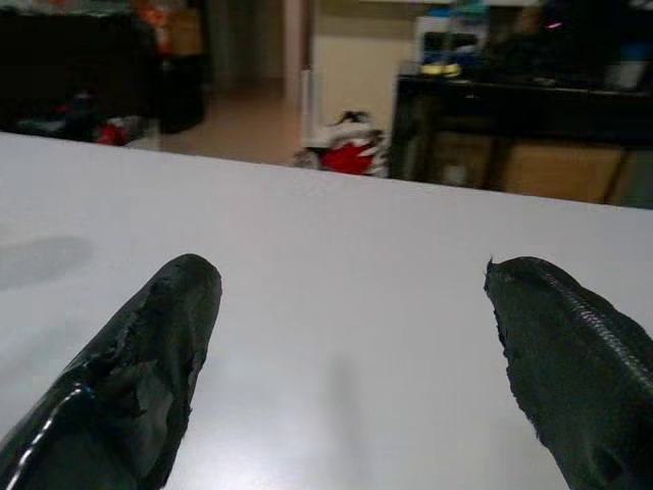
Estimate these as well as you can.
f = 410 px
Which is further off, the spot at pixel (636, 414) or the spot at pixel (300, 413)?
The spot at pixel (300, 413).
What distance separates the spot at pixel (526, 277) from the camera? Roughly is fine.
0.08 m.
Compare the depth of the spot at pixel (350, 415) and the spot at pixel (509, 352); which is closer to the camera?
The spot at pixel (509, 352).
Can you tell if the spot at pixel (406, 457) is more than 0.1 m away from the camera? Write 1 for yes and 0 for no.
1
Report the depth value at the spot at pixel (352, 462). Roughly is fine.
0.21 m.
